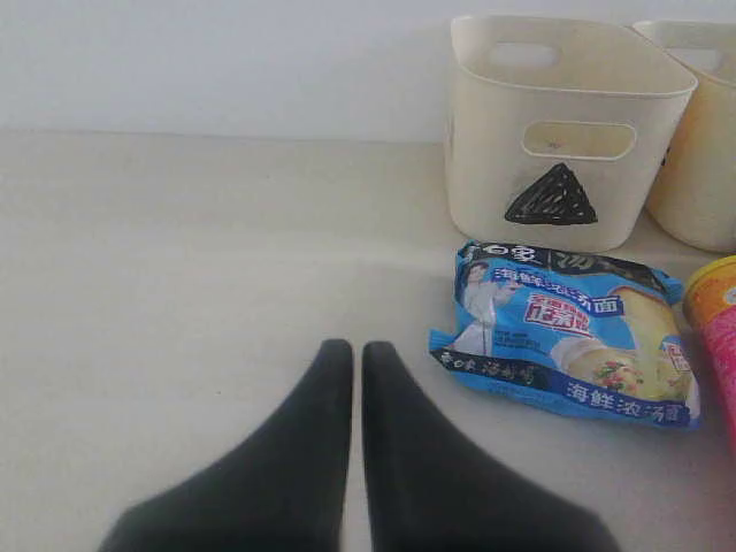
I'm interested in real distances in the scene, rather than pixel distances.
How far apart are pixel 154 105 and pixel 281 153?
0.517 feet

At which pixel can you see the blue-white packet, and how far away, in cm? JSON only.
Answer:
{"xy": [570, 336], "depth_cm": 32.4}

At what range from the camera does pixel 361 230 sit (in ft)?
1.71

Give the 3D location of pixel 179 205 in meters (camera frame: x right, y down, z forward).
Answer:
(-0.179, -0.043, 0.547)

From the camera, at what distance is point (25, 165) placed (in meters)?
0.61

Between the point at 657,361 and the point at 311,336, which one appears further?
the point at 311,336

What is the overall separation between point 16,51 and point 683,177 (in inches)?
27.10

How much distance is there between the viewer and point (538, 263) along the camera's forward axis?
0.36 meters

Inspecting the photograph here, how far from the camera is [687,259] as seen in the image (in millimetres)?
500

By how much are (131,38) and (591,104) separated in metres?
0.48

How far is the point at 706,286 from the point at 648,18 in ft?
1.25

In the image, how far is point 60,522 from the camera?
28.6 cm

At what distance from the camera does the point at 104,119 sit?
2.201 feet

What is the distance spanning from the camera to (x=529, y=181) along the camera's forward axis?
45.0cm

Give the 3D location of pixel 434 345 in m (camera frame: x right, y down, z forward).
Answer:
(0.042, 0.058, 0.347)

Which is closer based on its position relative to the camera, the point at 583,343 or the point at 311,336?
the point at 583,343

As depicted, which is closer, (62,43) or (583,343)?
(583,343)

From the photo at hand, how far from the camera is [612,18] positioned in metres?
0.60
